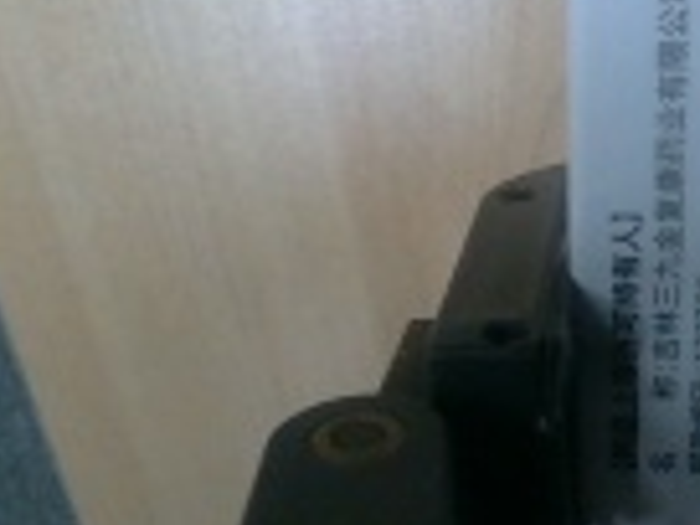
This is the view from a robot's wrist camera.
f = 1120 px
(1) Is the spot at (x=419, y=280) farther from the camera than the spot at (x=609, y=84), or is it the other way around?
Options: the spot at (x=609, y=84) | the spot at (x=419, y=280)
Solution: the spot at (x=419, y=280)
